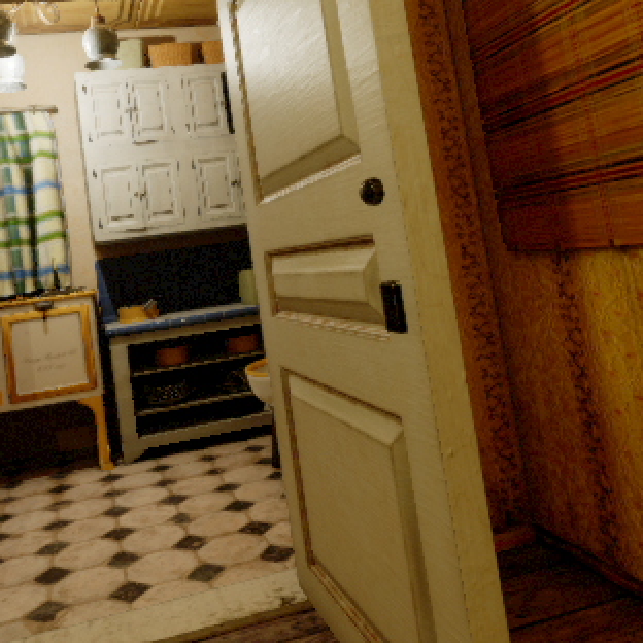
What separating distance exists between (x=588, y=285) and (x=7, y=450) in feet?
12.5

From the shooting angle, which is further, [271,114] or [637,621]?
[637,621]

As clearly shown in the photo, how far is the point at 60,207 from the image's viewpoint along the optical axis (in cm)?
430

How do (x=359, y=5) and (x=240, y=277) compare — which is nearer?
(x=359, y=5)

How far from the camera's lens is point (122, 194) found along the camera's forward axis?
13.2 feet

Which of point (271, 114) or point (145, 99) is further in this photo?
point (145, 99)

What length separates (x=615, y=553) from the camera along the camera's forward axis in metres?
2.26

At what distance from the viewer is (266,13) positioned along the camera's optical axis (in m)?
1.70

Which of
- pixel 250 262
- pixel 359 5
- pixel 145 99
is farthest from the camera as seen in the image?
pixel 250 262

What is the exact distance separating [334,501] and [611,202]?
1.10 m

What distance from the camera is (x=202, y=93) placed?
13.7 ft

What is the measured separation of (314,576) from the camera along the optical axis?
2192 millimetres

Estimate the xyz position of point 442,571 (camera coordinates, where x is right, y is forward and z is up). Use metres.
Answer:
(0.21, 1.36, -0.44)

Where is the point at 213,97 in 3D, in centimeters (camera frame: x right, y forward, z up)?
(-73, 422, 152)

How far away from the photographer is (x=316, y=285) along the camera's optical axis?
1.72 meters

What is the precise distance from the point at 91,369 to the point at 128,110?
1667mm

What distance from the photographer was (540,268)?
226cm

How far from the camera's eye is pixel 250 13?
6.01ft

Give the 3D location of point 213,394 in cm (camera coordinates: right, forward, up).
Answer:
(-73, 440, -45)

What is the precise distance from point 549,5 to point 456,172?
26.9 inches

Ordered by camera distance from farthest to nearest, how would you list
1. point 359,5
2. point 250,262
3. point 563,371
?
point 250,262 > point 563,371 > point 359,5

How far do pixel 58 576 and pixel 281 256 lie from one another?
1.63m

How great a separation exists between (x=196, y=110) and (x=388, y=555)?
11.0ft
